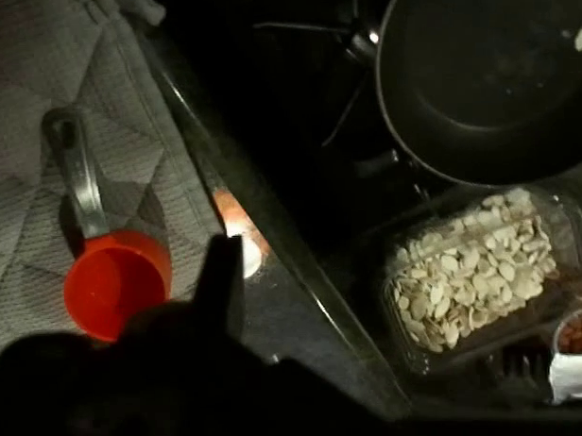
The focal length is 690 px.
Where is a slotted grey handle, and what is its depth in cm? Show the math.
Location: (61, 121)
Endpoints: (56, 107), (99, 235)
Size in the image = √((99 - 56)² + (235 - 107)²) = 135 px
Actual size ≈ 6.7 cm
Distance = focal length × actual size / size in the image = 690 × 6.7 / 135 = 34.2 cm
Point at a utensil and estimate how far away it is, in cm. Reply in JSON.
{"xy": [532, 28], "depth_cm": 47.9}
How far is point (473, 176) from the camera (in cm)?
49.6
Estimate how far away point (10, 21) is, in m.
0.318
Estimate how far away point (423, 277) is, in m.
0.616
